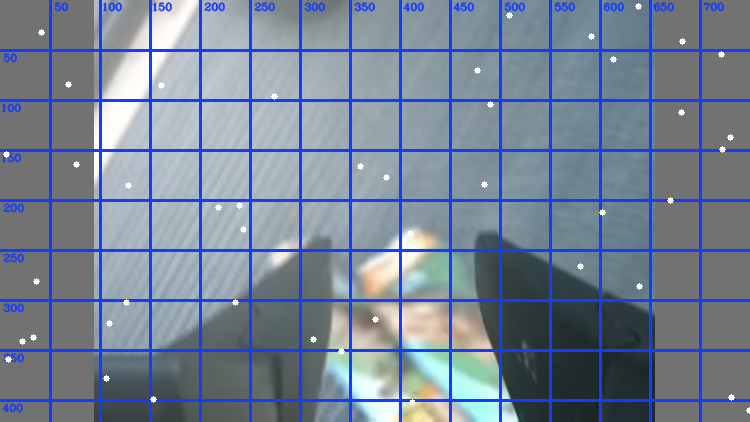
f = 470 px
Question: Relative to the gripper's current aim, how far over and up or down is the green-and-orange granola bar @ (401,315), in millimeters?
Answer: right 8 mm, then down 71 mm

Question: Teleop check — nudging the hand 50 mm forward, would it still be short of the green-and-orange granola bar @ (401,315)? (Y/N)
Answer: Y

